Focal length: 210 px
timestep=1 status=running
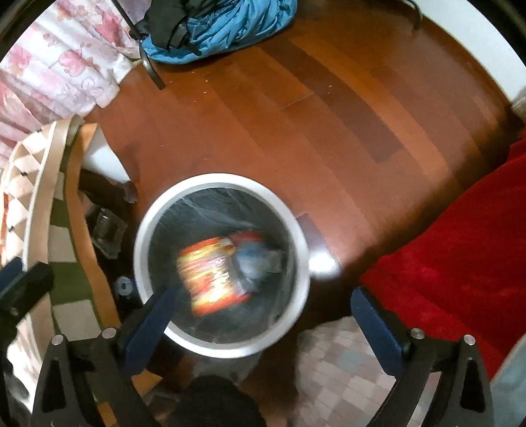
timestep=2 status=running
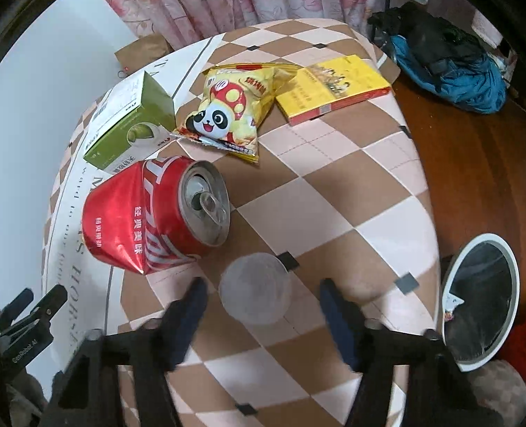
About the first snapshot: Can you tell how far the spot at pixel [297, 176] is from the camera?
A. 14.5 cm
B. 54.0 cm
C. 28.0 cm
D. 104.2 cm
B. 54.0 cm
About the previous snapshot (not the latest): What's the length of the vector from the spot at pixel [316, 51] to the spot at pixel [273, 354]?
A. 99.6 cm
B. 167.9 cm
A. 99.6 cm
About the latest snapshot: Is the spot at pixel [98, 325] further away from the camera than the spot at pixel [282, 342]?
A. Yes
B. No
A. Yes
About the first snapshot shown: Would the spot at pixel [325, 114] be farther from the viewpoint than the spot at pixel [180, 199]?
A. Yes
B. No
A. Yes
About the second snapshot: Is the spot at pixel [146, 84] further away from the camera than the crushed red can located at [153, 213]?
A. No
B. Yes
B. Yes
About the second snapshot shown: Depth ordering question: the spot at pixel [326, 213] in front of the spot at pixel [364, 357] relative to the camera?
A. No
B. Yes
A. No
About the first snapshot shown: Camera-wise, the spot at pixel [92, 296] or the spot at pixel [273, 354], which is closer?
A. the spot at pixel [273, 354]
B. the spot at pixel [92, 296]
B. the spot at pixel [92, 296]
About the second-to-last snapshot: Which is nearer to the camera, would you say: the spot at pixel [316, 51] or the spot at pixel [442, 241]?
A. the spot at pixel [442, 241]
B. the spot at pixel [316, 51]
A. the spot at pixel [442, 241]
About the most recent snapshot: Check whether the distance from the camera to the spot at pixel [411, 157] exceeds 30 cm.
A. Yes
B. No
B. No
